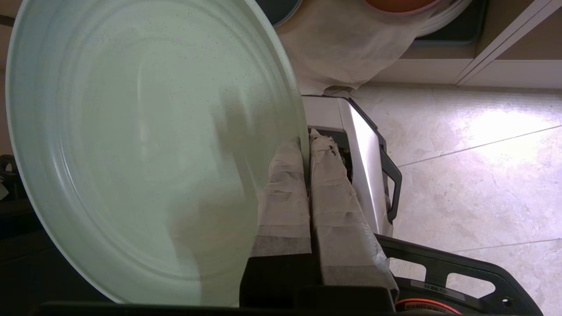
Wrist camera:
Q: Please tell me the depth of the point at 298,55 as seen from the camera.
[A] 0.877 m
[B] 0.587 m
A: [B] 0.587 m
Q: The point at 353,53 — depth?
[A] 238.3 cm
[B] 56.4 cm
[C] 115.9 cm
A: [B] 56.4 cm
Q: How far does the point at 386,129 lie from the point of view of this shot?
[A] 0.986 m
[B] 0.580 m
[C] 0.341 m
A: [A] 0.986 m
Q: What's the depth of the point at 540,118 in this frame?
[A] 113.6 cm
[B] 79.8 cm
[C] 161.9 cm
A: [B] 79.8 cm
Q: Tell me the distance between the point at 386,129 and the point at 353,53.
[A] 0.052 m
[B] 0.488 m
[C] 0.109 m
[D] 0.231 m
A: [B] 0.488 m
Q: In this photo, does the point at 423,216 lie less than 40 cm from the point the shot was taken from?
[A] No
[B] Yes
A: [A] No
